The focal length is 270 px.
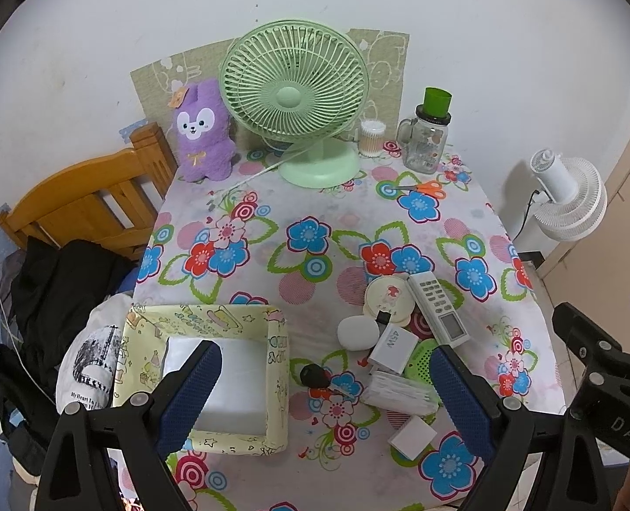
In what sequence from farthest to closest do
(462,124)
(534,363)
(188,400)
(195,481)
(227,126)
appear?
(462,124) → (227,126) → (534,363) → (195,481) → (188,400)

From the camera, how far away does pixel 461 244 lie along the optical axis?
0.425 meters

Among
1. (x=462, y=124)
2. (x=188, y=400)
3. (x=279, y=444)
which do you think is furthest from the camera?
(x=462, y=124)

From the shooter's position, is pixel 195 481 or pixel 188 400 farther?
pixel 195 481

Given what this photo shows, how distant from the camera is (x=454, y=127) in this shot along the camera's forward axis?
58.5 centimetres

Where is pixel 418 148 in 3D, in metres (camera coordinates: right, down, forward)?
(0.209, -0.222, 0.492)

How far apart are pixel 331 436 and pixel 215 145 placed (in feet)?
1.803

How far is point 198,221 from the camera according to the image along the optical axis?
489mm

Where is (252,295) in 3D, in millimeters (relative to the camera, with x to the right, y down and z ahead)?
(-93, 59, 390)

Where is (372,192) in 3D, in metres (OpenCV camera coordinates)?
(0.111, -0.122, 0.505)

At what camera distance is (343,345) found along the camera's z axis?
0.331 metres

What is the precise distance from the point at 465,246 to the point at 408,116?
35.7 cm

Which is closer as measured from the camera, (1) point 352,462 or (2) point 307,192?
(1) point 352,462

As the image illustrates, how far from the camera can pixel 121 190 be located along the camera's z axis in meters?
0.603

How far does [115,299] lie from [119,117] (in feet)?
1.564

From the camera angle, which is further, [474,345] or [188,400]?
[474,345]

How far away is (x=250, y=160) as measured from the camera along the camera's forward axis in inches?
23.25

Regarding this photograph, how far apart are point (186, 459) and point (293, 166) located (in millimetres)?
551

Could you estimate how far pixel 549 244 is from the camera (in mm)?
1064

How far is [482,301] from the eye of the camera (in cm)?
36.1

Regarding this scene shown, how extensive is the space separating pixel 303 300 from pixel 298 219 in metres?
0.157

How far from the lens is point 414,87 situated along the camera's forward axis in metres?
0.501

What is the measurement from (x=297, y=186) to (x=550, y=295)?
1.489 metres
